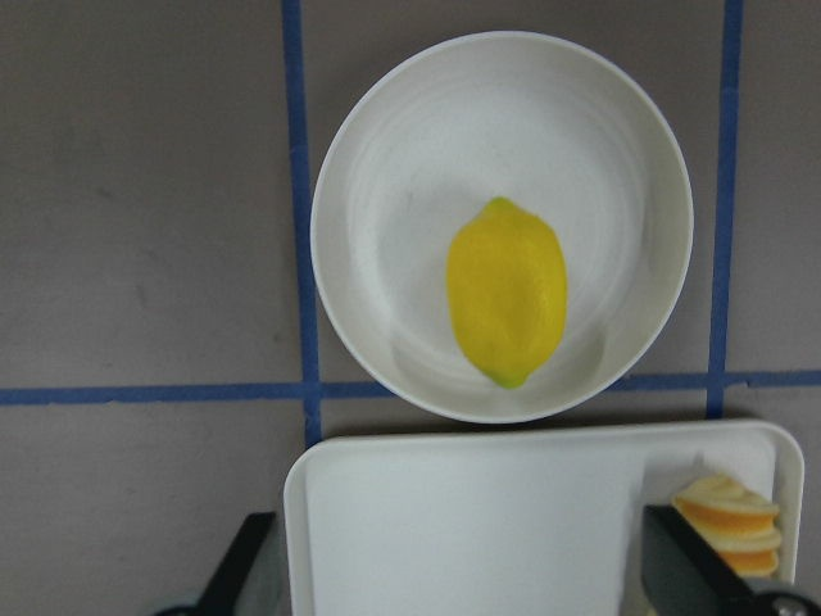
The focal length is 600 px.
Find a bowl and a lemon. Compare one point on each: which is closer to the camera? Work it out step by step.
Bowl: pixel (522, 116), depth: about 31.6 cm
Lemon: pixel (506, 262), depth: about 27.5 cm
Comparison: 27.5 < 31.6
Closer: lemon
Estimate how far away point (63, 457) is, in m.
0.352
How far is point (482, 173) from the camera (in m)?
0.322
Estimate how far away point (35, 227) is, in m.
0.327
